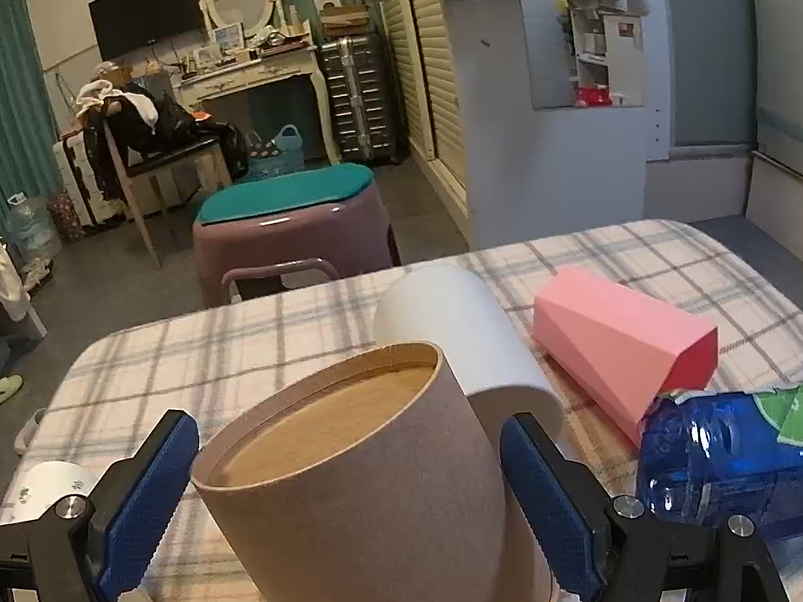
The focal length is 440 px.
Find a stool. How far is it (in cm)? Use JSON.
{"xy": [293, 231], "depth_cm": 65.4}
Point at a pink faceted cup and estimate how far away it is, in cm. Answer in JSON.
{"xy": [617, 346], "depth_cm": 17.1}
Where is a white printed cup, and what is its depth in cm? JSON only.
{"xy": [44, 488], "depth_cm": 15.4}
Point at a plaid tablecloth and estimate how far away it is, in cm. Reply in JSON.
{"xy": [725, 295], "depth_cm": 23.8}
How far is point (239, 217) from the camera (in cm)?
68.4
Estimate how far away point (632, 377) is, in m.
0.160
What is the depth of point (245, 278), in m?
0.695
